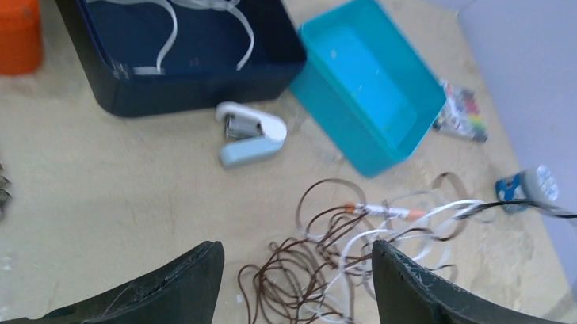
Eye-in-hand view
**please estimate depth for the stapler at (256, 128)
Measure in centimeters.**
~31.9 cm

**How much does the wrist need to advance for the fingertips to be even with the navy tray at (119, 33)? Measure in centimeters.**
~21.8 cm

**How far in front of the tool tip does the orange tray at (6, 17) sit along the tool axis, ignoring sideways offset? Measure in centimeters.**
~13.1 cm

**How far must the arm move sideways so the gripper is aligned with the stapler at (256, 128)? Measure in centimeters.**
4.6 cm to the left

**What side-to-side motion aligns the claw with the navy tray at (119, 33)? Measure in centimeters.**
16.2 cm to the left

**how far left-right is the orange tray at (6, 17) relative to the hand
Measure in centimeters.**
17.5 cm to the left

